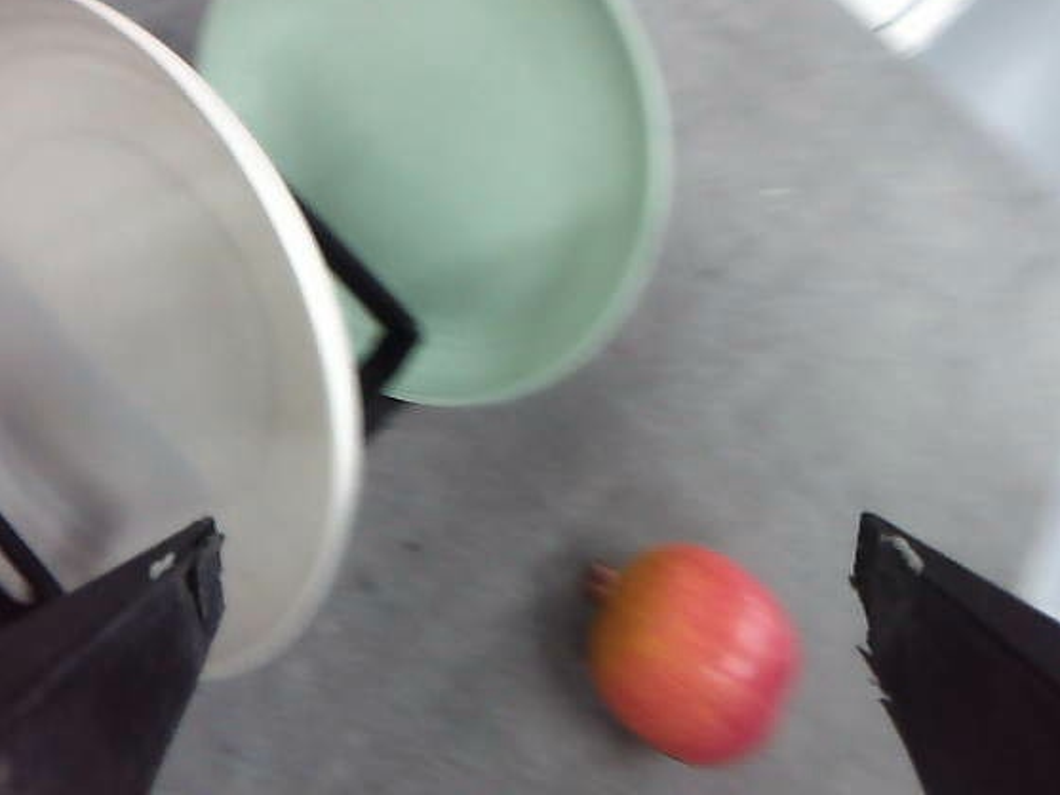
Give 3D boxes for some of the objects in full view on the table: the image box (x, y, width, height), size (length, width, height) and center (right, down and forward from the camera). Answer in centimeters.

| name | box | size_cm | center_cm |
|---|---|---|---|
| red pomegranate | [590, 544, 211, 221] | [7.6, 6.8, 7.0] | [5.8, 10.8, 36.3] |

